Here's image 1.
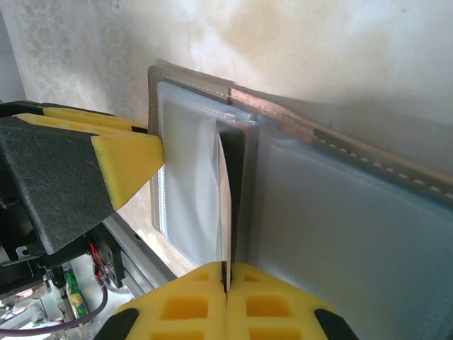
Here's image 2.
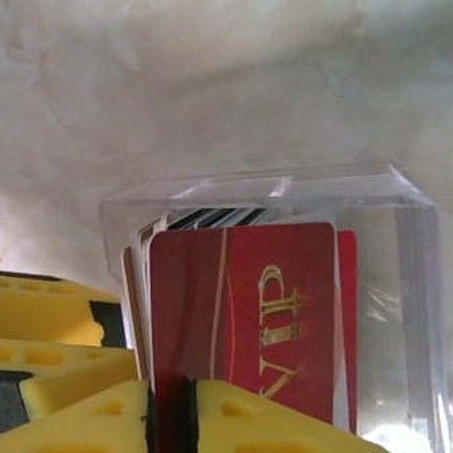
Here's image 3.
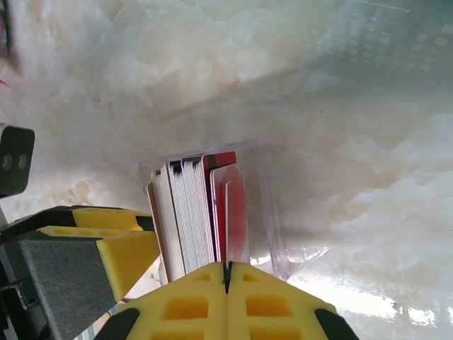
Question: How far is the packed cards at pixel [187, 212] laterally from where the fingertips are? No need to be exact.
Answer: Left 2 centimetres

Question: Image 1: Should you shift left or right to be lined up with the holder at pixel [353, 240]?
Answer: Right

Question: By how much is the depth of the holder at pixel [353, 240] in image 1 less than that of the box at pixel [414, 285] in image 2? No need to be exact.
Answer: 7 centimetres

